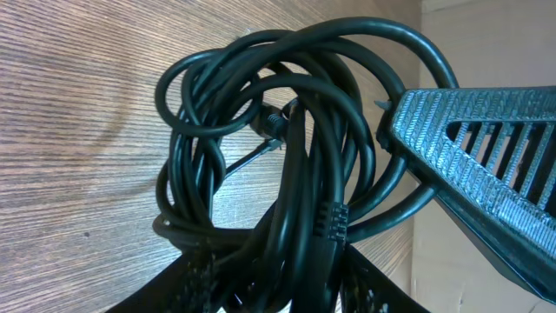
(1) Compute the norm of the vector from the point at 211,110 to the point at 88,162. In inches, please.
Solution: The estimated distance from the point at 88,162 to the point at 211,110 is 3.5 inches.
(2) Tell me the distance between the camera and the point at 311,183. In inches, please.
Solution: From the lens, the point at 311,183 is about 3.5 inches away.
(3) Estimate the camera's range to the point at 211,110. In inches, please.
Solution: The distance from the camera to the point at 211,110 is 4.5 inches.
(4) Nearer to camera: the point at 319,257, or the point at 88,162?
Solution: The point at 319,257 and the point at 88,162 differ in depth, and the closer of them is the point at 319,257.
